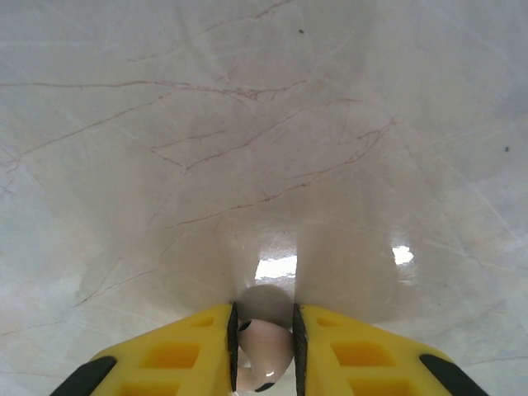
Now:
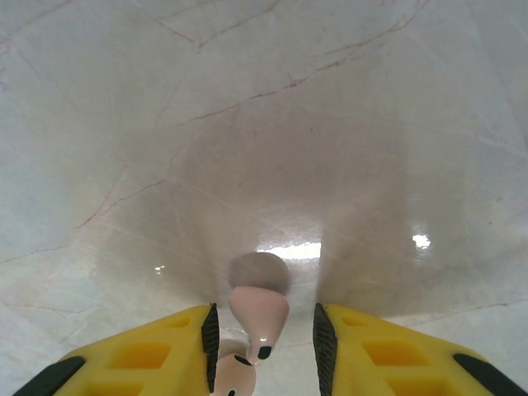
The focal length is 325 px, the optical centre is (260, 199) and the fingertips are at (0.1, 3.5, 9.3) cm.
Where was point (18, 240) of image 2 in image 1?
[16, 316]
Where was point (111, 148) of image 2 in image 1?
[108, 244]
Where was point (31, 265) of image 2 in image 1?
[26, 338]
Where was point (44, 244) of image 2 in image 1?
[41, 320]
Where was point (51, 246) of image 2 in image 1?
[48, 321]
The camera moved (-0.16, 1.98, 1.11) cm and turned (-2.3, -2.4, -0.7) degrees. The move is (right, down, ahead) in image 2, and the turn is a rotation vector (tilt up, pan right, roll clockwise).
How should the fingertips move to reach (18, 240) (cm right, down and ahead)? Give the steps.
Match in image 1: (16, 316)
Lens distortion: small
With the camera's turn undone = (16, 316) rotated by (2.3, 2.4, 0.7) degrees = (38, 296)
Shift in y = 296 − 240 = 56 px
Pixels from centre = 296 − 199 = 97 px
Depth = (focal length × move down − pixels from centre × move ahead) ÷ shift = (325 × 1.98 − 97 × 1.11) ÷ 56 = (643.5 − 107.67) ÷ 56 = 535.83 ÷ 56 = 9.6 cm
Right of the camera = (x − centre x) × depth ÷ focal length = (18 − 260) × 9.6 ÷ 325 = -7.1 cm
Down from the camera = (y − centre y) × depth ÷ focal length = (240 − 199) × 9.6 ÷ 325 = 1.2 cm
Offset = (right, down, depth) − fingertips = (-7.1, 1.2, 9.6) − (0.1, 3.5, 9.3) = (-7.2, -2.3, 0.3) cm
Between the fingers? no
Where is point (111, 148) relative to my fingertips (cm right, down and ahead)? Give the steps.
Match in image 1: (108, 244)
Lens distortion: small
With the camera's turn undone = (108, 244) rotated by (2.3, 2.4, 0.7) degrees = (124, 228)
Shift in y = 228 − 148 = 80 px
Pixels from centre = 228 − 199 = 29 px
Depth = (focal length × move down − pixels from centre × move ahead) ÷ shift = (325 × 1.98 − 29 × 1.11) ÷ 80 = (643.5 − 32.19) ÷ 80 = 611.31 ÷ 80 = 7.6 cm
Right of the camera = (x − centre x) × depth ÷ focal length = (111 − 260) × 7.6 ÷ 325 = -3.5 cm
Down from the camera = (y − centre y) × depth ÷ focal length = (148 − 199) × 7.6 ÷ 325 = -1.2 cm
Offset = (right, down, depth) − fingertips = (-3.5, -1.2, 7.6) − (0.1, 3.5, 9.3) = (-3.6, -4.7, -1.7) cm
Between the fingers? no
